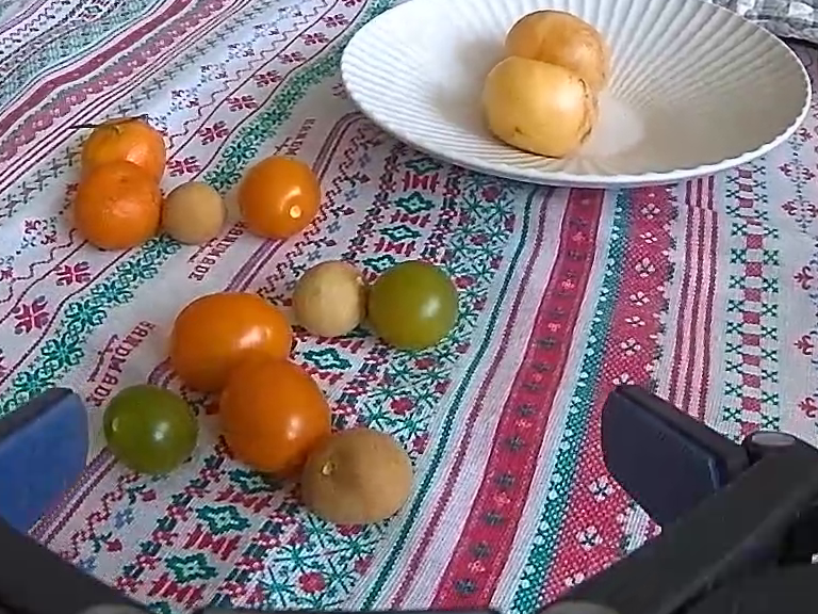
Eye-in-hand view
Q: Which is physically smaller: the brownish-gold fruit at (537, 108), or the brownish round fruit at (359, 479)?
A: the brownish round fruit
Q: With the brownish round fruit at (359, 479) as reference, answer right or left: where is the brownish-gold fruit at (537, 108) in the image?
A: right
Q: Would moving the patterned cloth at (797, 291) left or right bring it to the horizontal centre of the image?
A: left
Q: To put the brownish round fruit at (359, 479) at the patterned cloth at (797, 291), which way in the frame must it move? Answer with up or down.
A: up
